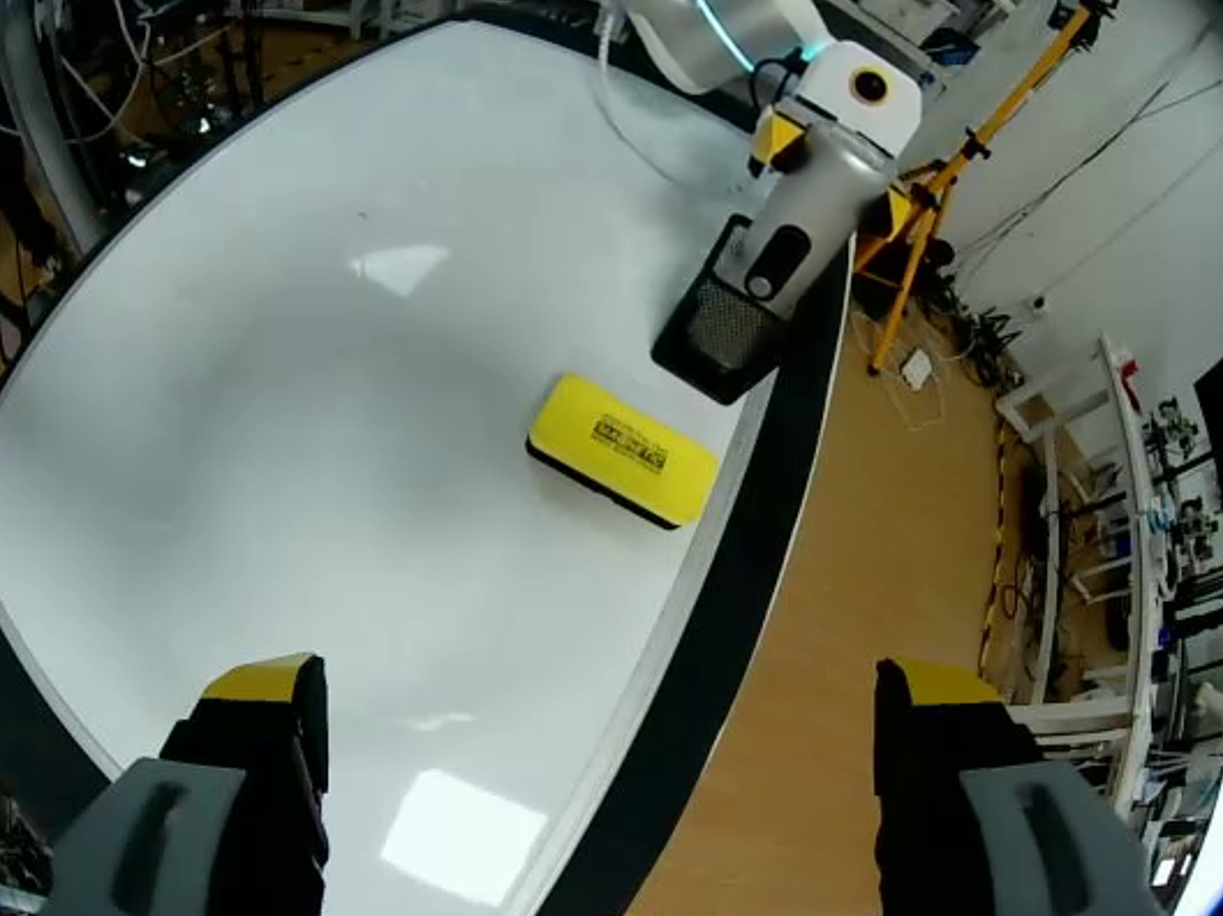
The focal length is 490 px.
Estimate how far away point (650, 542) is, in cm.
29.3
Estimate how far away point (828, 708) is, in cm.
111.0
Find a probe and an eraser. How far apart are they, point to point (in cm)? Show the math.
Probe: pixel (780, 234), depth ≈ 22.2 cm
Eraser: pixel (623, 447), depth ≈ 28.1 cm
Offset across the image ≈ 13.5 cm
Depth offset = 28.1 - 22.2 = 5.9 cm
Distance = sqrt(offset across the image^2 + depth offset^2) = sqrt(13.5^2 + 5.9^2) = 14.7 cm
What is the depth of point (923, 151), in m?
1.467
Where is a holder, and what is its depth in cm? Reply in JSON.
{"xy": [713, 334], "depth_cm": 28.8}
